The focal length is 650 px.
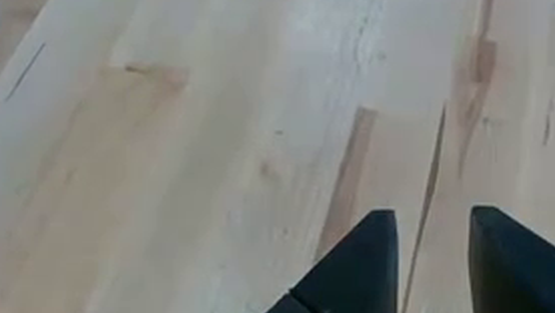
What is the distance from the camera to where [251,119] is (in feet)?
1.093

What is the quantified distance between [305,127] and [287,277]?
0.078 m

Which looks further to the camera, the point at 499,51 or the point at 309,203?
the point at 499,51

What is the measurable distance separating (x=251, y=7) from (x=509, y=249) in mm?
302

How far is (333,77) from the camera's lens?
1.129 ft

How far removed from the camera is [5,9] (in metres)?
0.368

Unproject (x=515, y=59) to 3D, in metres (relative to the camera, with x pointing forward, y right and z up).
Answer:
(0.348, 0.132, 0.054)

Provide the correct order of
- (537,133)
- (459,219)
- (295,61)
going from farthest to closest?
(295,61)
(537,133)
(459,219)

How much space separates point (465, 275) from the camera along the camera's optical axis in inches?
11.45

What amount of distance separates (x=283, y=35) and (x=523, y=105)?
13.5 cm

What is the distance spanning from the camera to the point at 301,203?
12.21 inches

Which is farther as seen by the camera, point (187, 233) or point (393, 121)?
point (393, 121)

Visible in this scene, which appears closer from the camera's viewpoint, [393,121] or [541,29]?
[393,121]

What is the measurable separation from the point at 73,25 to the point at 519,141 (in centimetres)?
24.1

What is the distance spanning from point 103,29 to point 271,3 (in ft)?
0.294

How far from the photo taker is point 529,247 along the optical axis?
0.279 feet

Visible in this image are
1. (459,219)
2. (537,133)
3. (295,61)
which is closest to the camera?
(459,219)

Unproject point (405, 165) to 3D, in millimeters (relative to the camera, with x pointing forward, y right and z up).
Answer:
(319, 64, -4)

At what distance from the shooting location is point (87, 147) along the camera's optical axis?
327 mm

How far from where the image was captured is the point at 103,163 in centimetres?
32.3

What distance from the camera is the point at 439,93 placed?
33.9 cm

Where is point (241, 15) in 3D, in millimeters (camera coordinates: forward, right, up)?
(365, -19, 78)

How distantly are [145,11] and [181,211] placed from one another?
121 mm
